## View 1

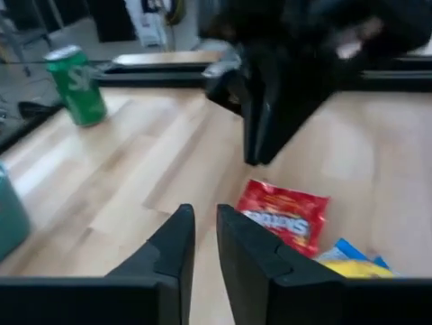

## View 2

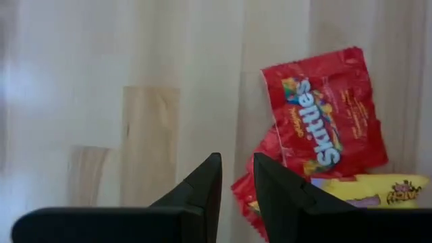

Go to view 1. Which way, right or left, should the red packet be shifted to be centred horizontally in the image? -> left
